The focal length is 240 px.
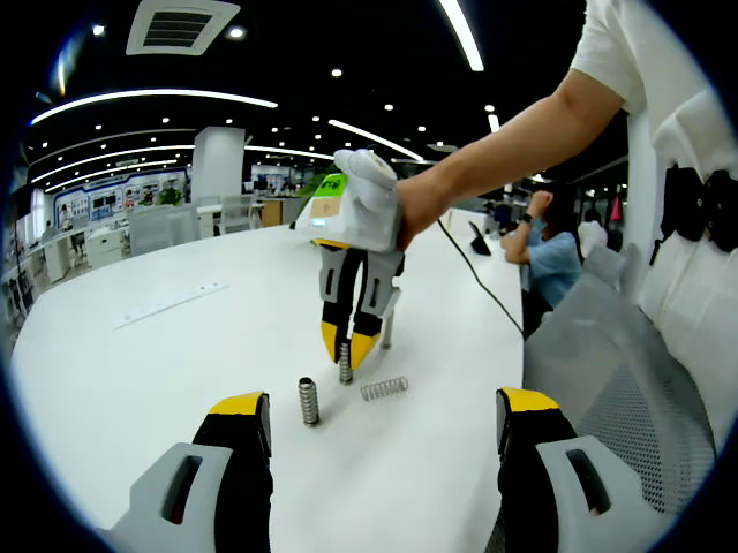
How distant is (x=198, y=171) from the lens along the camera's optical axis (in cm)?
392.0

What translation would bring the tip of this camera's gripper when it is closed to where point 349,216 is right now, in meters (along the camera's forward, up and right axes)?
(0.049, 0.104, -0.023)

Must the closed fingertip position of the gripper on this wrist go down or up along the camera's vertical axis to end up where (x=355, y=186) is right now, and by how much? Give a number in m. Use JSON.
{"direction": "up", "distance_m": 0.124}

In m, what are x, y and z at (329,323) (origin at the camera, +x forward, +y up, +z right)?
(0.248, -0.044, -0.051)

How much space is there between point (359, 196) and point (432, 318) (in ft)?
1.045

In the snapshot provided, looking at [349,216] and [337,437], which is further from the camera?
[337,437]

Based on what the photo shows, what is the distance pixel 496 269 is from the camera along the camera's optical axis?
0.800 m

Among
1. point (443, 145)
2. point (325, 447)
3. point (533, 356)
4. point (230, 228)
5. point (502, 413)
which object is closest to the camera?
point (502, 413)

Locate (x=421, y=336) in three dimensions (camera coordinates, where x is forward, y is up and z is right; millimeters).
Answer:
(372, -88, 68)

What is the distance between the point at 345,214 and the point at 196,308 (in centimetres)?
39.2

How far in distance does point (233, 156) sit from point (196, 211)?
15.956 ft

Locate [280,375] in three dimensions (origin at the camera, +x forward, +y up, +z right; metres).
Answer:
(0.262, -0.113, -0.117)

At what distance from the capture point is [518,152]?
196mm

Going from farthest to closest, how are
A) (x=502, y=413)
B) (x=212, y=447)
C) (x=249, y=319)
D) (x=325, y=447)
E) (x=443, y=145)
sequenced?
1. (x=443, y=145)
2. (x=249, y=319)
3. (x=325, y=447)
4. (x=502, y=413)
5. (x=212, y=447)

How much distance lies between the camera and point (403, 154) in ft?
18.148

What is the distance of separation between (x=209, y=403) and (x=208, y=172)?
19.154 feet

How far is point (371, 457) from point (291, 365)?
156 mm

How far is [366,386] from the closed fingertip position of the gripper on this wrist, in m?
0.150

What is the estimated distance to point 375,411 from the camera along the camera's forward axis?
0.228 m

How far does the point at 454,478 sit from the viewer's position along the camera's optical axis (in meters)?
0.152

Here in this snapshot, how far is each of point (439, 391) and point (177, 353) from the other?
0.361m

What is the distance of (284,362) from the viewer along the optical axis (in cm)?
28.3

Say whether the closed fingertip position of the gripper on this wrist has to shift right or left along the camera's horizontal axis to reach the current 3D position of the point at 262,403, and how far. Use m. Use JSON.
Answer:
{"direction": "left", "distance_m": 0.055}

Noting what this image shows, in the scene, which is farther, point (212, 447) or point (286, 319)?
point (286, 319)

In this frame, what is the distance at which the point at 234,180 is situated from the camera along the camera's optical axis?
15.579ft

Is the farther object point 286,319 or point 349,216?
point 286,319

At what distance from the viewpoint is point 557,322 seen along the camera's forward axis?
30.5 centimetres
